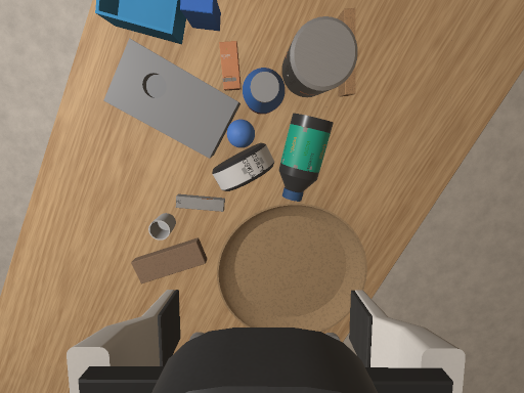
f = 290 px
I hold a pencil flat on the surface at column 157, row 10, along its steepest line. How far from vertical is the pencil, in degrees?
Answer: 90°
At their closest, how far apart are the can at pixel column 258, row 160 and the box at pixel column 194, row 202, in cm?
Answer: 2.9 cm
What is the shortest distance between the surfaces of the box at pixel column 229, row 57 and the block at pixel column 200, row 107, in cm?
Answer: 0.5 cm
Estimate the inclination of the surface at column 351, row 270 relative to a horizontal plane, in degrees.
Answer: 32°
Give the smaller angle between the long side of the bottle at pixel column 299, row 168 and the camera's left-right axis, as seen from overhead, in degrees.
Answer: 77°
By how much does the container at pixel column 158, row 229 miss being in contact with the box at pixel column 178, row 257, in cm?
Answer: 2.6 cm
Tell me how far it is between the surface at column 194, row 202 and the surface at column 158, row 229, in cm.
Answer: 7.7 cm
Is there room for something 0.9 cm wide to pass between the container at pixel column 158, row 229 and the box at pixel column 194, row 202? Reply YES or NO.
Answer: YES
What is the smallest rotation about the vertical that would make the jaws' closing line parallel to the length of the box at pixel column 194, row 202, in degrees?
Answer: 6°
